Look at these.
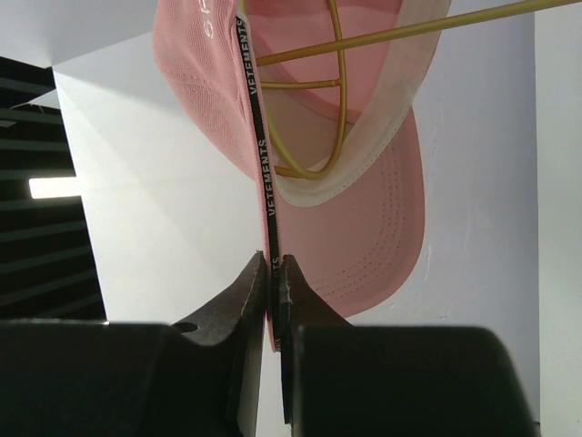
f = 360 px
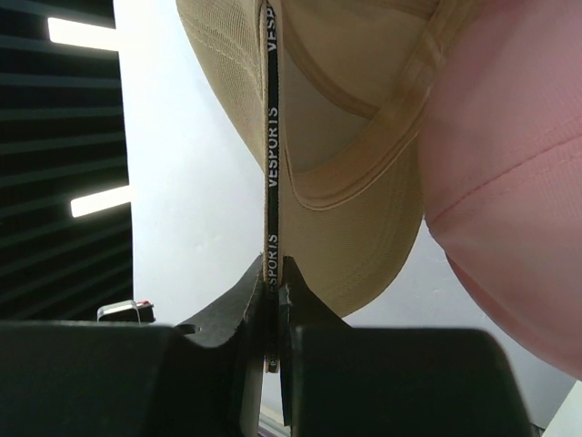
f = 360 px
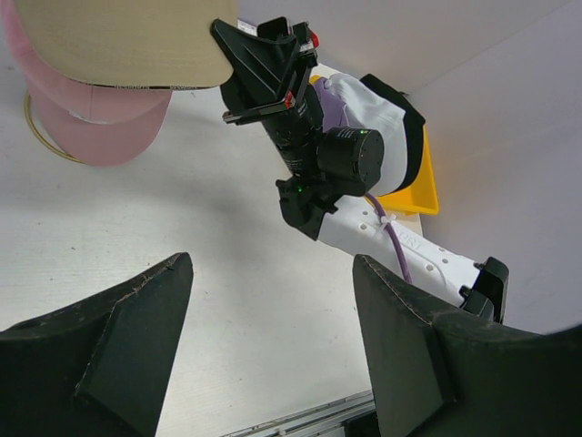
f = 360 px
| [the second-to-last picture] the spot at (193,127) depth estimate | 72.8 cm |
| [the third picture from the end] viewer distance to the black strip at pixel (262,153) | 12.2 cm |
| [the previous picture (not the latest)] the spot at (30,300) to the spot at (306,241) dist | 233.9 cm |
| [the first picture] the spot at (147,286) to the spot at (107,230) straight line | 16.9 cm |
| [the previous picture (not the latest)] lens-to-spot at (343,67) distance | 20.1 cm |
